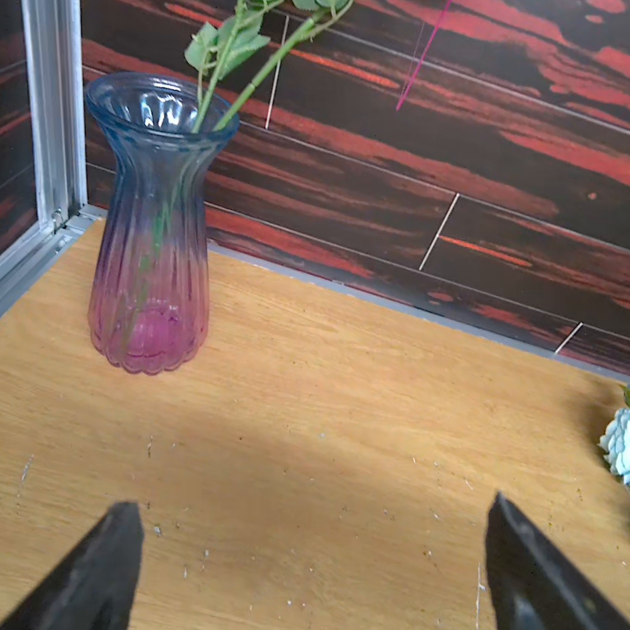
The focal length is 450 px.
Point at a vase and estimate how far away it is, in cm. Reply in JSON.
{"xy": [147, 313], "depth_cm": 37.6}
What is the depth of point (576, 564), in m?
0.381
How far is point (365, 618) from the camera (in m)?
0.309
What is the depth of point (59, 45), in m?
0.451
